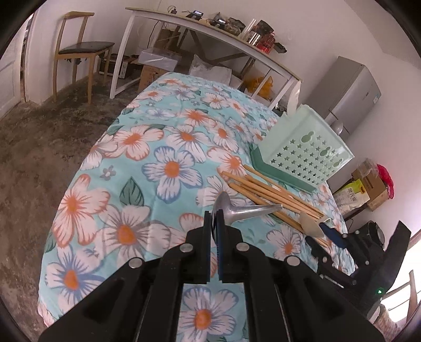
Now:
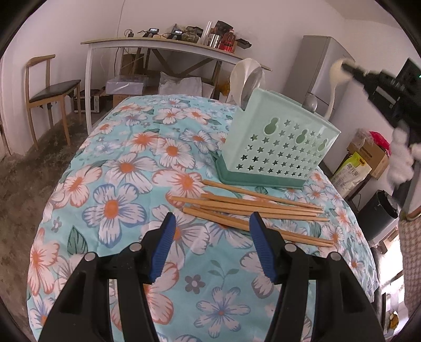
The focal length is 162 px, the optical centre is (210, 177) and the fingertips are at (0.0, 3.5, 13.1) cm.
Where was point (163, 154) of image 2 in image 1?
[215, 134]
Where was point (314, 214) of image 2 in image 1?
[317, 217]
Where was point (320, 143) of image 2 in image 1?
[336, 160]
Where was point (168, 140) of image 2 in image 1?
[218, 123]
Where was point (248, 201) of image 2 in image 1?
[276, 190]
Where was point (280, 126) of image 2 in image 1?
[313, 138]
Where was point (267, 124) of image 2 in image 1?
[305, 134]
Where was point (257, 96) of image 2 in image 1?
[305, 111]
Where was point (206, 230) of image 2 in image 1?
[246, 204]
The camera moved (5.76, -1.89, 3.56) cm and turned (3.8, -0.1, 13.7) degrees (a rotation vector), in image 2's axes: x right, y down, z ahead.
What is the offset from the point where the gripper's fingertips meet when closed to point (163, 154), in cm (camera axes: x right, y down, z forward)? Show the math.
In image 1: (215, 134)
Lens distortion: small
With the camera's turn undone = (215, 134) rotated by (-3.8, 0.1, -13.7) degrees = (206, 145)
Disparity in x = 206 - 163 = 43 px
Pixels from centre = 206 - 210 = -4 px
Depth = (focal length * move right - pixels from centre * move ahead) / disparity = (162 * 5.76 - (-4) * 3.56) / 43 = (933.12 - (-14.24)) / 43 = 947.36 / 43 = 22.0 cm
Right of the camera ~ -6.7 cm
Down from the camera ~ -3.2 cm
Offset = (right, down, depth) - fingertips = (-6.7, -3.2, 22.0) - (0.0, 3.5, 13.1) = (-6.7, -6.7, 8.9) cm
Would the fingertips close on that exact spot? no
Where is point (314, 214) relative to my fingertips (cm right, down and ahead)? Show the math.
In image 1: (317, 217)
Lens distortion: too large to triangulate
Depth ~ 23.1 cm
Right of the camera ~ 17.8 cm
Down from the camera ~ 6.4 cm
Offset = (right, down, depth) - fingertips = (17.8, 6.4, 23.1) - (0.0, 3.5, 13.1) = (17.8, 2.9, 10.0) cm
Would the fingertips close on that exact spot? no
